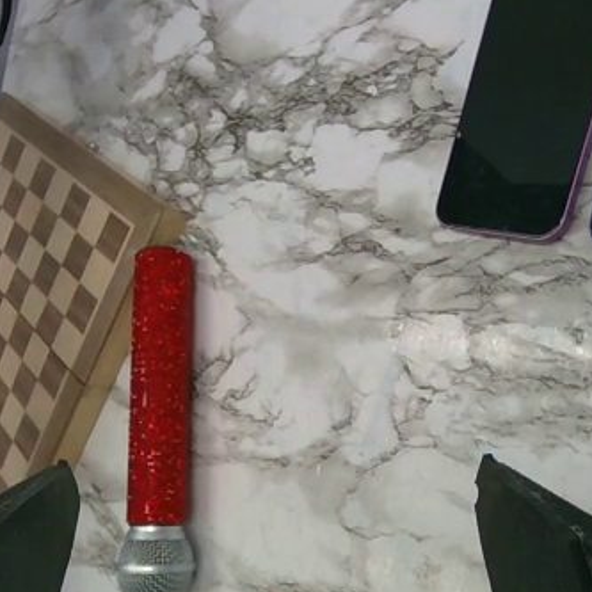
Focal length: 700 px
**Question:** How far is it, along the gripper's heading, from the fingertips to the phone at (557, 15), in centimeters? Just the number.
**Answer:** 27

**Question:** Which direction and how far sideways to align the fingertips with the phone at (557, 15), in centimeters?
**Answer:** right: 13

